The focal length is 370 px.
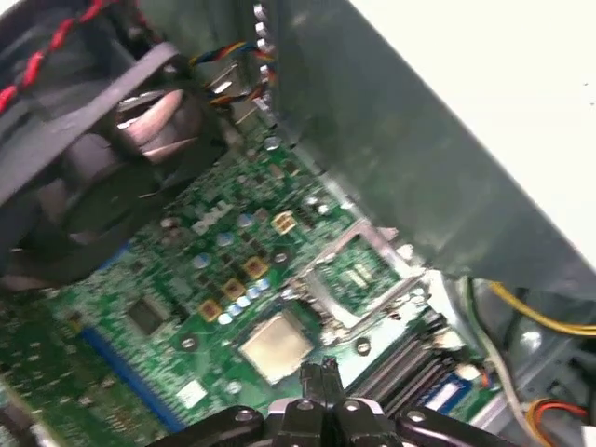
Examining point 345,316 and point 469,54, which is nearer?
point 469,54

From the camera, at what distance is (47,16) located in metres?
0.076

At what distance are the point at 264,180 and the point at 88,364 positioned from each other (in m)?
0.140

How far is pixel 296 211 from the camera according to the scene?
227 mm

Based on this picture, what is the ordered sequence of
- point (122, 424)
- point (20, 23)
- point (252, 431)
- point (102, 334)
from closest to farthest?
1. point (20, 23)
2. point (252, 431)
3. point (122, 424)
4. point (102, 334)

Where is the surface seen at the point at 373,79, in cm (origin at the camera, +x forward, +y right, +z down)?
(10.7, 2.2, -4.3)

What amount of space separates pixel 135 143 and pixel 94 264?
0.069m

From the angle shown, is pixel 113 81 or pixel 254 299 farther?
pixel 254 299

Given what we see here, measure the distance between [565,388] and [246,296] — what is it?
21.4 centimetres

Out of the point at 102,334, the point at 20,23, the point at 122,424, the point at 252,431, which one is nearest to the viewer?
the point at 20,23

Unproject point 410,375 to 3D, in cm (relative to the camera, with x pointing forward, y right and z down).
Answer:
(22.4, 6.8, 9.0)

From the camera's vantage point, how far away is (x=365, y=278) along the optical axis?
22.8 centimetres

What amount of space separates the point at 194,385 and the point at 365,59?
20.1 cm

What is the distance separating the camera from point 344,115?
0.144 meters

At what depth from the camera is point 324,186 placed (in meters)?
0.232

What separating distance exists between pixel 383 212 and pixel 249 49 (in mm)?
106

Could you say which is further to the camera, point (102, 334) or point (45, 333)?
point (102, 334)

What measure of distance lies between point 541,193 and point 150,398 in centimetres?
21.8

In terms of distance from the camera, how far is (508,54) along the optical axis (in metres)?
0.089

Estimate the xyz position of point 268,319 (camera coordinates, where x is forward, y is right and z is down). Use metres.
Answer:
(0.220, -0.018, 0.055)

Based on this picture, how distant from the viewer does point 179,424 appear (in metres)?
0.215

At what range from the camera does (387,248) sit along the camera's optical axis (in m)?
0.207

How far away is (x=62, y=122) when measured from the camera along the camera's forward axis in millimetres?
82
